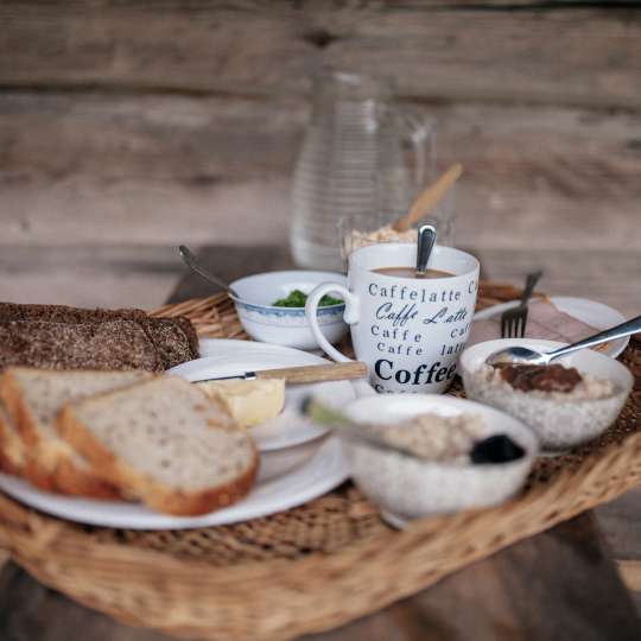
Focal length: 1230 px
Tell me how far into the scene the slice of bread seen at (164,445) sits, measured from the camera. (in centimetres)
Somewhere near 73.4 cm.
Along the viewing direction, how far away is the white ceramic dish seen at (290,425)? (in centimetres)
Approximately 82.2 cm.
What's the camera depth reading for the glass pitcher? (in centimetres)
131.9 cm from the camera.
Compared with the surface at (590,223), is the long-handled spoon seen at (381,444) farther from the camera? Answer yes or no.
no
Need to know the nearer one: the surface at (178,404) or the surface at (234,132).
That would be the surface at (178,404).
From the camera, how far is the small white bowl seen at (433,477)? (in centimetres)
Close to 67.8 cm.
Guess how far the surface at (182,514) is from the lens. (in centimetres)
Around 70.5 cm.
